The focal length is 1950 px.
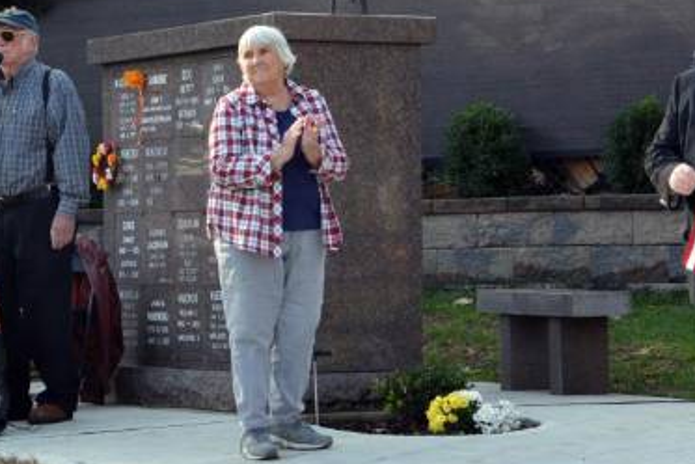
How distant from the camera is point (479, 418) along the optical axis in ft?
30.4

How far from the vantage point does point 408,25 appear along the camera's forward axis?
34.1 feet

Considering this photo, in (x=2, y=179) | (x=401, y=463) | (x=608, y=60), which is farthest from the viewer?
(x=608, y=60)

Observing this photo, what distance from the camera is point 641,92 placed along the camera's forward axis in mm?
14494

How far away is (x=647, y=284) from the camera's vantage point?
14294 mm

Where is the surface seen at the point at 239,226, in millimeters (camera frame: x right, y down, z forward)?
(-461, -24, 8339)

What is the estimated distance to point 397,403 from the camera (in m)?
9.57

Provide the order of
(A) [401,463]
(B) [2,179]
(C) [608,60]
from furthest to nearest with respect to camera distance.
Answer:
(C) [608,60]
(B) [2,179]
(A) [401,463]

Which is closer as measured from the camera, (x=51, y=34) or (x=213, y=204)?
(x=213, y=204)

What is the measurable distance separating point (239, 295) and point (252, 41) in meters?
1.09

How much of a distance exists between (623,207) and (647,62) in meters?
1.12

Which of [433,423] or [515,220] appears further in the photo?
[515,220]

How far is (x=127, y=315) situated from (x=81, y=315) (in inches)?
15.2

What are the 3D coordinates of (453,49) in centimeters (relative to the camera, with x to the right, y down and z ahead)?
(82, -142, 1515)

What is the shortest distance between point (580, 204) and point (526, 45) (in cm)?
135

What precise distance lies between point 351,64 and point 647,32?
4.77 m

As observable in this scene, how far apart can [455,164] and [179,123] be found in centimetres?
458

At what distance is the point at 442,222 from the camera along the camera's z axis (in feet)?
49.2

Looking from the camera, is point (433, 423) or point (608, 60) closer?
point (433, 423)

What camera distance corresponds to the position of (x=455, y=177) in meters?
15.0

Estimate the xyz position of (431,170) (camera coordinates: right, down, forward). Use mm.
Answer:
(662, -485, 15413)

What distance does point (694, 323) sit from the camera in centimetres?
1292

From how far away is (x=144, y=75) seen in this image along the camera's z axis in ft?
36.1
